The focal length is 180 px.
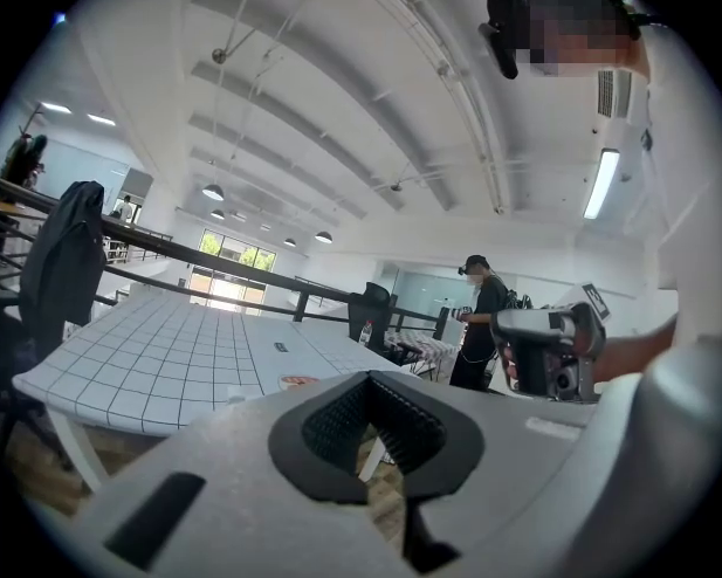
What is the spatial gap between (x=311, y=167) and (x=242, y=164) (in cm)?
195.8

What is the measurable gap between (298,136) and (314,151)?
48.0 cm

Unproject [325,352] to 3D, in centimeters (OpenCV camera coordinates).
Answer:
(-16.2, 29.6, 78.5)

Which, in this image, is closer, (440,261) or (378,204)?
(440,261)

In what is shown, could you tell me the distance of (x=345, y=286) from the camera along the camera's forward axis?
18.153 feet

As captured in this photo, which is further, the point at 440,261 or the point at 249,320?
the point at 440,261

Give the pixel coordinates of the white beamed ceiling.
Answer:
(336, 97)

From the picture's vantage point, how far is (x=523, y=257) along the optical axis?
8.659 feet

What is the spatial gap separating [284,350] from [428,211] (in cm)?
462.4

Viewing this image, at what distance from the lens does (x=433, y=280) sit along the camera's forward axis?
5409 mm

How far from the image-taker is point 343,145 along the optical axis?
299.0cm

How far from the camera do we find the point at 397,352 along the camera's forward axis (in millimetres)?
1564

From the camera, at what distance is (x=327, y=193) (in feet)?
14.90

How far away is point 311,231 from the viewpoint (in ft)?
21.00

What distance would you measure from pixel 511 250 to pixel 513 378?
3.95 m

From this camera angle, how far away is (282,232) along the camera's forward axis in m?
5.95

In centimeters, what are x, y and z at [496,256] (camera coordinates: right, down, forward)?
(272.8, -64.4, 301.3)

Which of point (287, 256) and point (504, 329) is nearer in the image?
point (504, 329)
